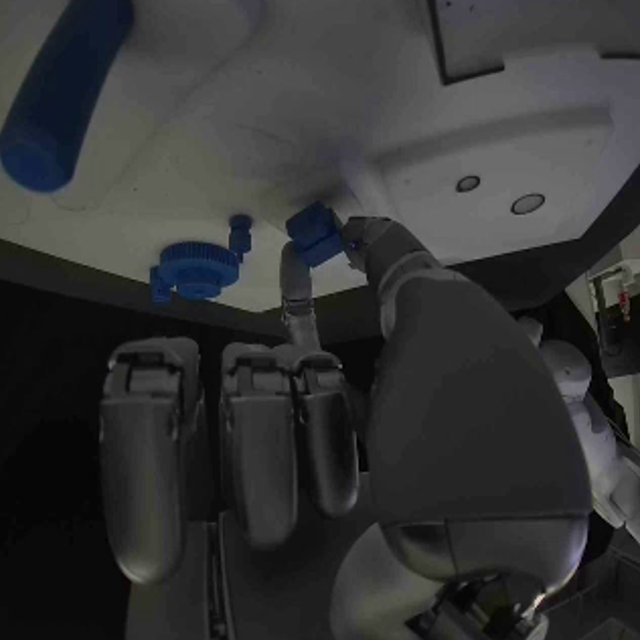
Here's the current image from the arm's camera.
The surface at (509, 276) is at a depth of 29.4 centimeters.
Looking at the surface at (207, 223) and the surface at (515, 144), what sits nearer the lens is the surface at (515, 144).
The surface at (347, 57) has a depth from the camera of 7.2 centimeters.
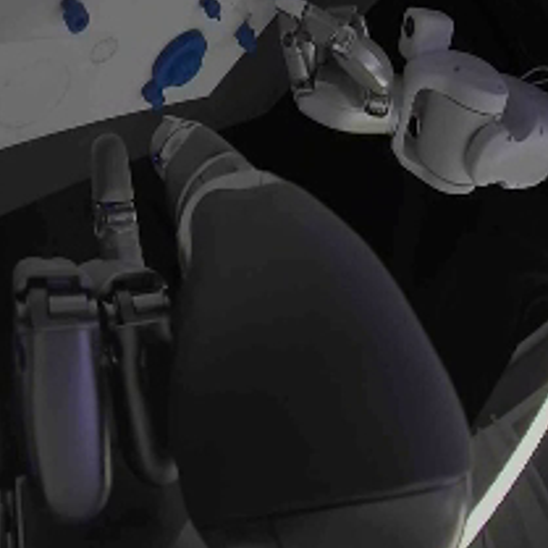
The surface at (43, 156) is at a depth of 28.4 centimeters.
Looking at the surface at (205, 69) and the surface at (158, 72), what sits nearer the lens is the surface at (158, 72).
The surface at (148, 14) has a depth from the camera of 22.0 centimeters.
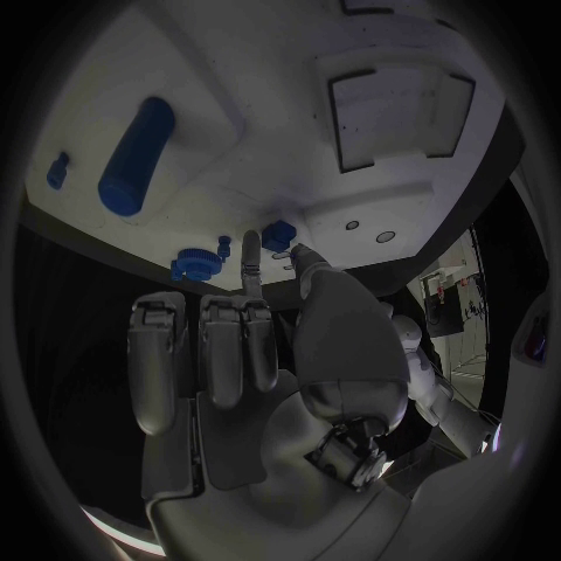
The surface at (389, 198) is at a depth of 9.7 centimeters.
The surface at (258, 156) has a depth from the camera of 8.2 centimeters.
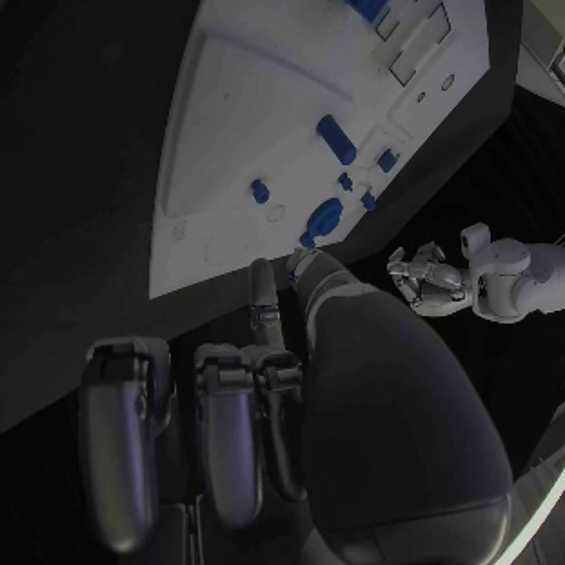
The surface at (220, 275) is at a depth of 32.0 centimeters.
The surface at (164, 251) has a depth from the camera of 22.3 centimeters.
